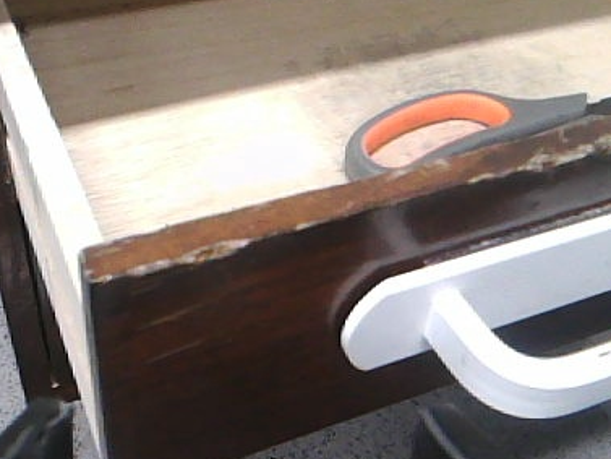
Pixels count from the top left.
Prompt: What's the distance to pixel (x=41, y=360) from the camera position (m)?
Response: 0.32

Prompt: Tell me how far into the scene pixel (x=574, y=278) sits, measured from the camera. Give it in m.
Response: 0.21

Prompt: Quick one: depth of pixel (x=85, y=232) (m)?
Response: 0.15

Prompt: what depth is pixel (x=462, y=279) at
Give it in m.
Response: 0.18

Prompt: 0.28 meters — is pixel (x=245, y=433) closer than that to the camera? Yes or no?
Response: Yes.

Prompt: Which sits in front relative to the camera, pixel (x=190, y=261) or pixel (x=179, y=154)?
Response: pixel (x=190, y=261)

